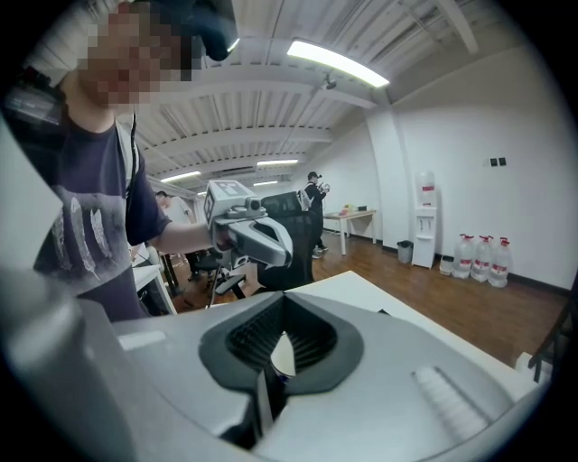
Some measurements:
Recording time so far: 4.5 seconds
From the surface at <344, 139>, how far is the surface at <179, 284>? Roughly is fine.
Approximately 492 centimetres.
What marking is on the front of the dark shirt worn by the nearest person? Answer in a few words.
Pale, streaky vertical marks
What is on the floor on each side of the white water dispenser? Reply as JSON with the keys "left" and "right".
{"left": "a dark bin", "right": "large water bottles"}
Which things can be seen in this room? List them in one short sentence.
There are people, a hand-held gripper device, tables, office chairs, a water dispenser, large water bottles, a bin and ceiling lights.
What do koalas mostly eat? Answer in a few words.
Eucalyptus leaves
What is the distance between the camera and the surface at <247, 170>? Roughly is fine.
It's roughly 505 centimetres from the lens.
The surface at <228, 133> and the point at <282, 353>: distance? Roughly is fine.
My estimate is 377 centimetres.
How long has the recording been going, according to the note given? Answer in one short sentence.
The recording has been going for 4.5 seconds.
